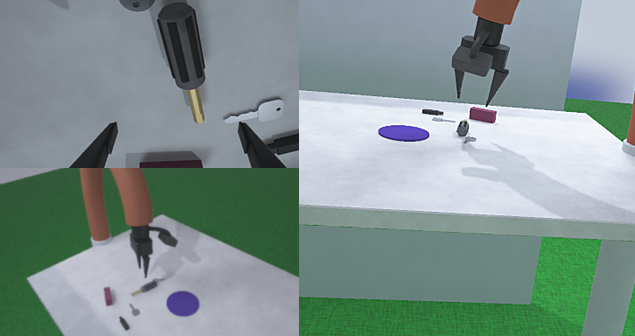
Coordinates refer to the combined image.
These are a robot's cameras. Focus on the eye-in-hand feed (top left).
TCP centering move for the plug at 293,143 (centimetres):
right 10.8, down 9.1
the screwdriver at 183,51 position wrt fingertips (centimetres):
right 0.4, up 2.0, forward 4.3
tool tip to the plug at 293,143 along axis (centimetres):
7.9
